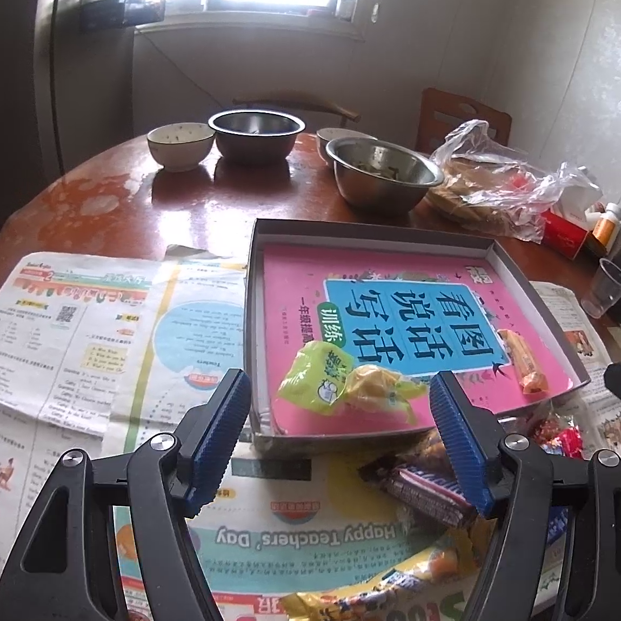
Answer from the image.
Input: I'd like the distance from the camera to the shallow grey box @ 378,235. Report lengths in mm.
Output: Approx. 368 mm
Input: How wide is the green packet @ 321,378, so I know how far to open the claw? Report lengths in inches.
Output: Approx. 1.5 in
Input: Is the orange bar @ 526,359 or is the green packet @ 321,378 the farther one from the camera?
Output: The orange bar
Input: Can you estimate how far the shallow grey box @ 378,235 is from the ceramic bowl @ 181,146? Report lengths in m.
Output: Approx. 0.311 m
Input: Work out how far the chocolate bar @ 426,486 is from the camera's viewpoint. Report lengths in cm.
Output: Approx. 16.4 cm
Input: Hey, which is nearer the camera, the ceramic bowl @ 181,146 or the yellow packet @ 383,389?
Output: The yellow packet
